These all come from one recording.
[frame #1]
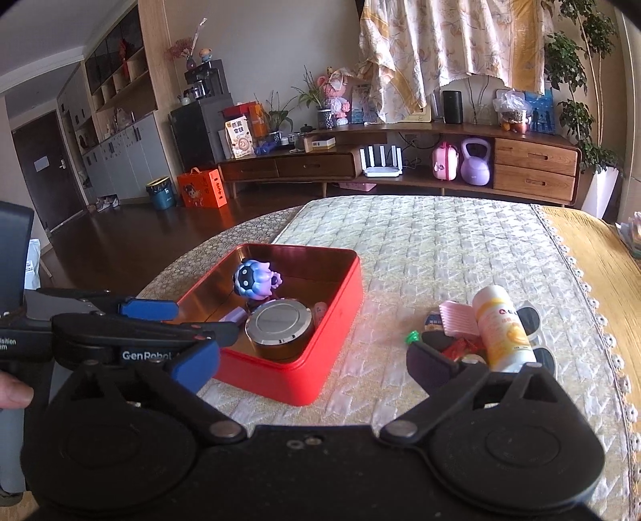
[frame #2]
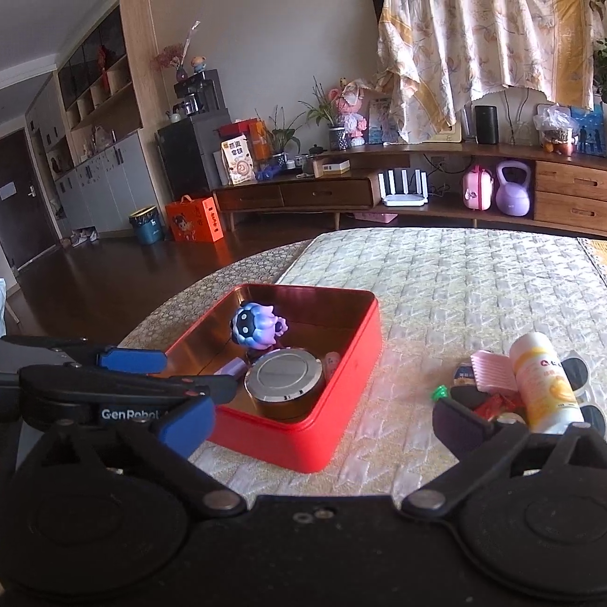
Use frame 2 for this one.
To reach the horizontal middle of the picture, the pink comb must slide left.
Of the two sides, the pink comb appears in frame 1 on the right.
